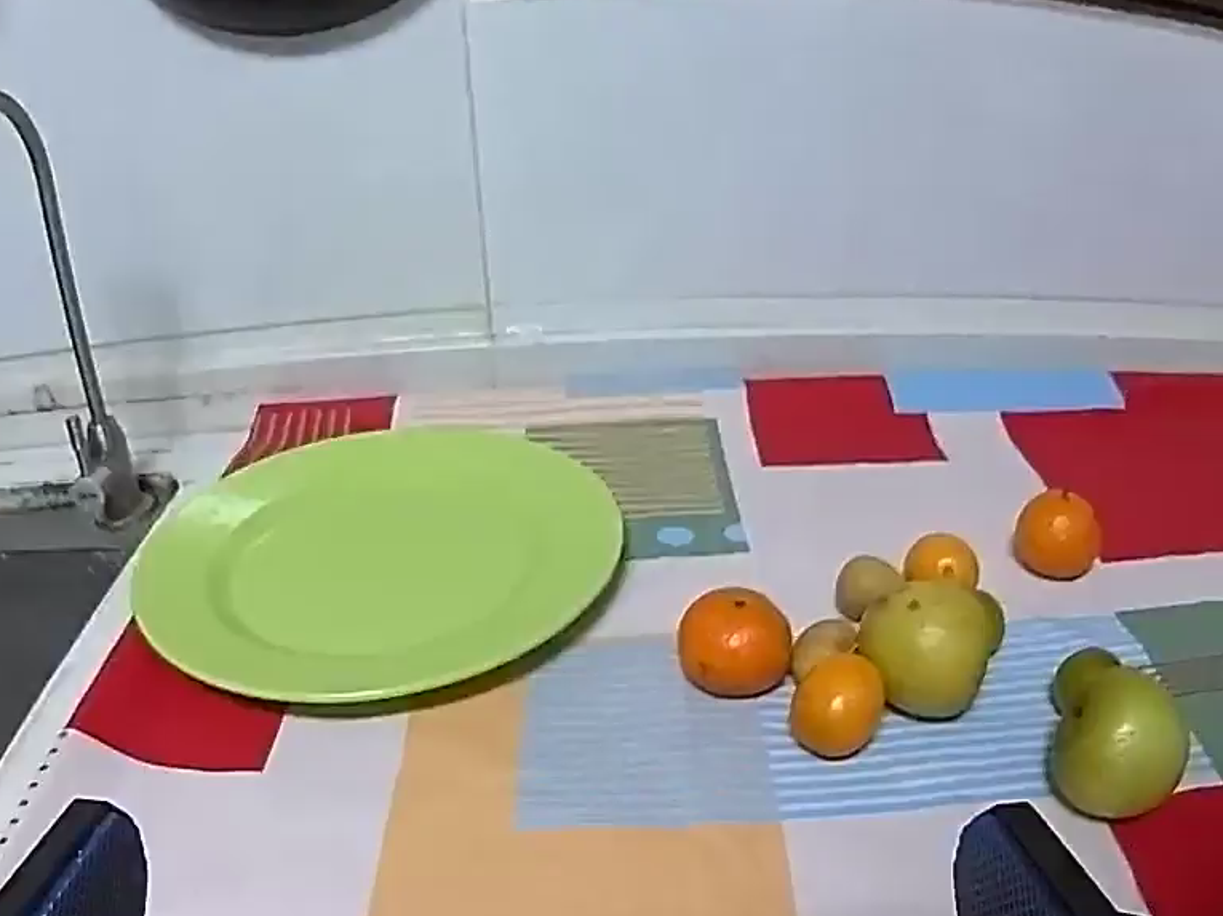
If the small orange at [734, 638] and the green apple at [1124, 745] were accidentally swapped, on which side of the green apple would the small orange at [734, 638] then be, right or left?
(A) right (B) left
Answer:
(A)
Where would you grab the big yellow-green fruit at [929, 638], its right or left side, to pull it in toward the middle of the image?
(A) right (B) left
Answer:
(B)
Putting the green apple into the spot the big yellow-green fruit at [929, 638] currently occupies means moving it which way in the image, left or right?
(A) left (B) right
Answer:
(A)
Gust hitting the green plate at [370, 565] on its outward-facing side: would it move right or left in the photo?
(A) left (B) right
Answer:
(B)
